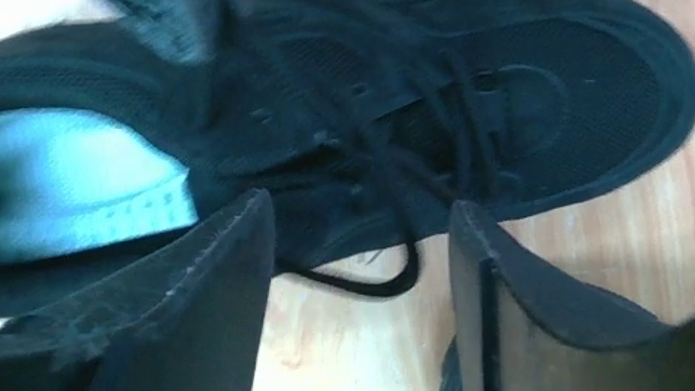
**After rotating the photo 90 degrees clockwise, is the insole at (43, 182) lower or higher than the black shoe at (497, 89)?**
higher

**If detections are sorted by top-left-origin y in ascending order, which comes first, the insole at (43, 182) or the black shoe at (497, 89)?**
the black shoe

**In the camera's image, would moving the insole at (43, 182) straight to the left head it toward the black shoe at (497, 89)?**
no

